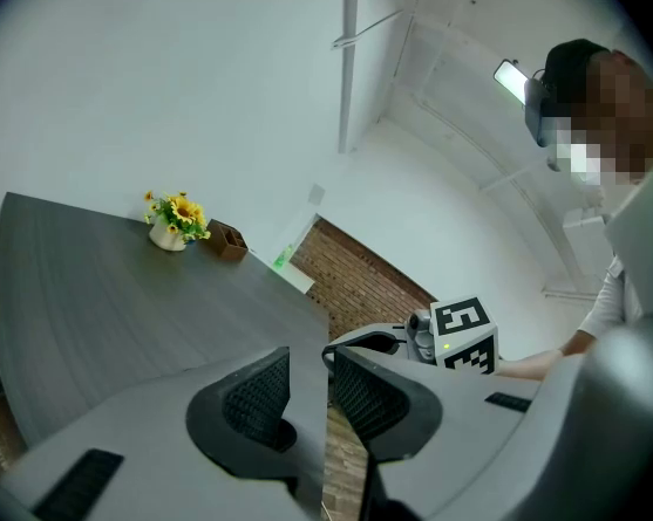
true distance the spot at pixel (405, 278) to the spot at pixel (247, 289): 75.1 in
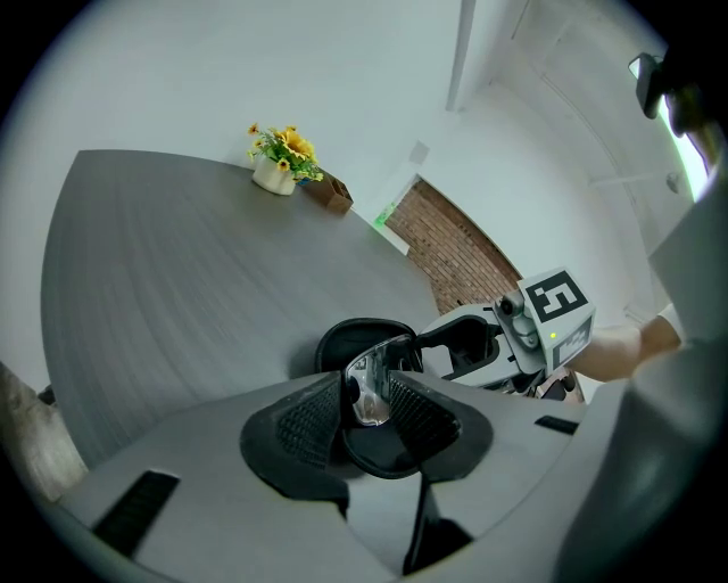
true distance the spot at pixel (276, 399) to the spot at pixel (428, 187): 82.5 in
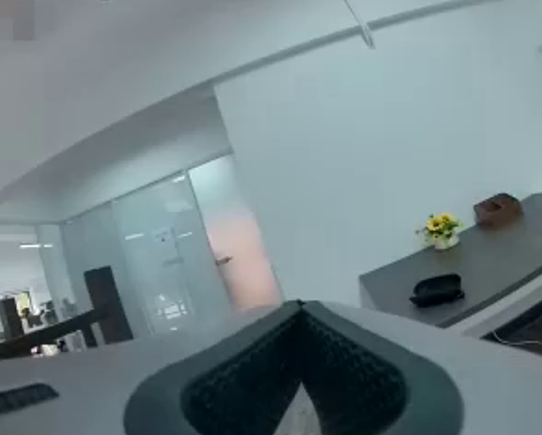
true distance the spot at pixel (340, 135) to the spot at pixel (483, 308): 42.2 in
